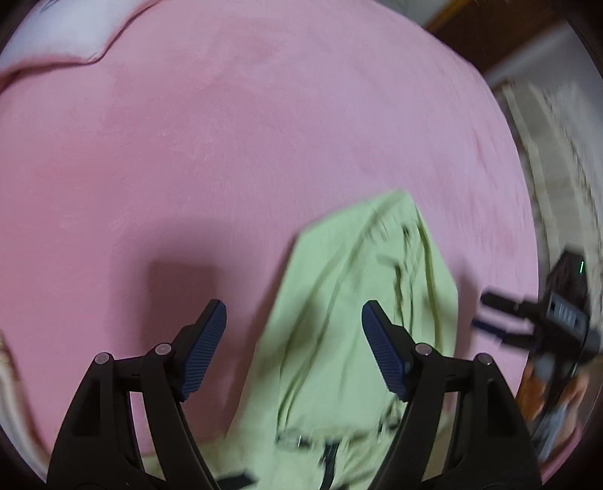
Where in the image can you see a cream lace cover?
[558, 151]

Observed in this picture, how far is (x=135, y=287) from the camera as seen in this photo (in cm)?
15.5

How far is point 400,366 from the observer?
66mm

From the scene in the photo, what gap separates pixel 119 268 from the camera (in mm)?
151

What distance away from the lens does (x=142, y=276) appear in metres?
0.158

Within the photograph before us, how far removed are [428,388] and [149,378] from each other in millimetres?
85

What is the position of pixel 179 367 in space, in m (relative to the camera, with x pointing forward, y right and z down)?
(0.063, -0.040, 0.042)

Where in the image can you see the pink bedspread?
(226, 132)

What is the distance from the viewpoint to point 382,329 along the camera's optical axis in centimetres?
8.5

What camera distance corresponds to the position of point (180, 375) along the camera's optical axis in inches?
2.38

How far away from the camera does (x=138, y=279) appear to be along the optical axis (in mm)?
156

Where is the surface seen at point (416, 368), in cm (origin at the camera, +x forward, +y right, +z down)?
(6.4, 4.1, 4.3)

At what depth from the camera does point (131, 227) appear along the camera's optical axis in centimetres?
15.8
